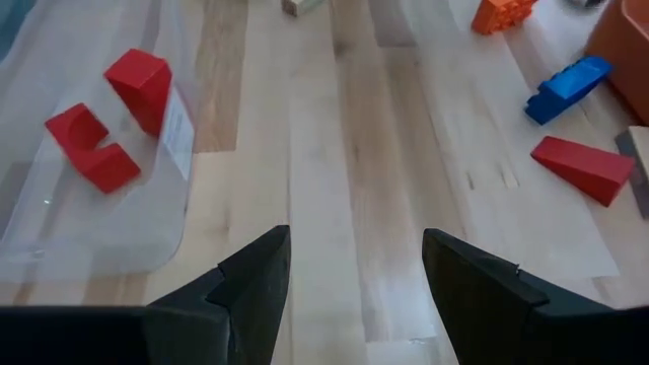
**Along the approach direction, how far is the red wedge past the fingertips in centimetres?**
13.7

**Does the red wedge sit on the left-hand side of the gripper in this picture?**
Nope

**So is the blue brick left of the fingers, or right of them?**
right

**Estimate how far from the lens the blue brick is. Report lengths in centimetres.**
25.7

**To center the gripper's aim on the blue brick, which vertical direction in the camera picture?**
up

